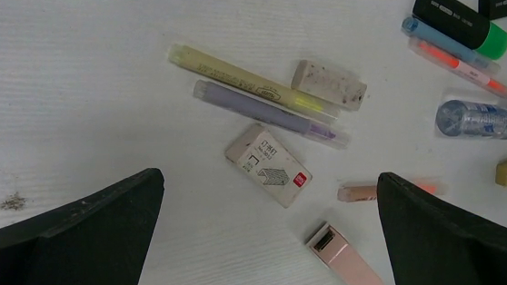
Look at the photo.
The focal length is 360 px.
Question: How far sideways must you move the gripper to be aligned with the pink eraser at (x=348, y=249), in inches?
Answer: Right: 2.2 inches.

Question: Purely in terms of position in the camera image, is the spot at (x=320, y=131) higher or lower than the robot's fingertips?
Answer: Higher.

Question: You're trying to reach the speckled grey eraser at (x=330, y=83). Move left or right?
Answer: Right.

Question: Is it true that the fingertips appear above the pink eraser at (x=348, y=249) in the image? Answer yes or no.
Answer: Yes.

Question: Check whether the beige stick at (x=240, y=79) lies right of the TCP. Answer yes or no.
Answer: No.

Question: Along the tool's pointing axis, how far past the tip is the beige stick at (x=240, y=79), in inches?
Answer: About 3.1 inches.

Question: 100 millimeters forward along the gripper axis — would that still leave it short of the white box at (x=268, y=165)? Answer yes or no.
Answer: No.

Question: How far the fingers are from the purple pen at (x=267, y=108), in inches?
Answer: About 3.3 inches.

